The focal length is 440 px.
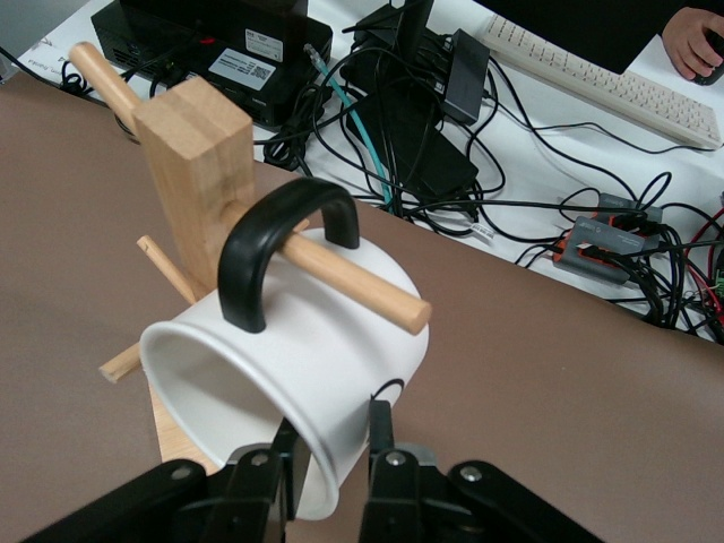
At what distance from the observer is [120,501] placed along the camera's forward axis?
0.099 metres

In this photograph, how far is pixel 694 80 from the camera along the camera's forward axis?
33.10 inches

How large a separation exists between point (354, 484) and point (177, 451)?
6.33 inches

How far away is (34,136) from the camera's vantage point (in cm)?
50.4

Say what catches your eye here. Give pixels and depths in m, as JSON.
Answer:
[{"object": "wall", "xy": [330, 436], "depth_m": 0.138}, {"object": "upright post", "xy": [194, 170], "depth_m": 0.130}]

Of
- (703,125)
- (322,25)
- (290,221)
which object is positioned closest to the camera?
(290,221)

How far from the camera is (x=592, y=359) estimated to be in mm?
508

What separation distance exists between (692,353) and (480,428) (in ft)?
1.008

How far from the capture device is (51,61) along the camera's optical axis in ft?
1.860

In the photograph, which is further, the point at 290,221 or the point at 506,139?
the point at 506,139

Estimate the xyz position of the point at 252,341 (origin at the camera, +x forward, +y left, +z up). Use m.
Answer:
(0.136, 0.035, -0.020)

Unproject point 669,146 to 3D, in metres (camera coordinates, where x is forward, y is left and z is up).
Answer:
(0.735, -0.514, 0.220)

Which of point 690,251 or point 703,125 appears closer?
point 690,251

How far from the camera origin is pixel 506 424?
1.490ft

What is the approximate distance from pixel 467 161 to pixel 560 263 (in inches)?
7.10

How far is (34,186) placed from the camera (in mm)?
477

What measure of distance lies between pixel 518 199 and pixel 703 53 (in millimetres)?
558

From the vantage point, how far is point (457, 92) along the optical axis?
2.072 feet
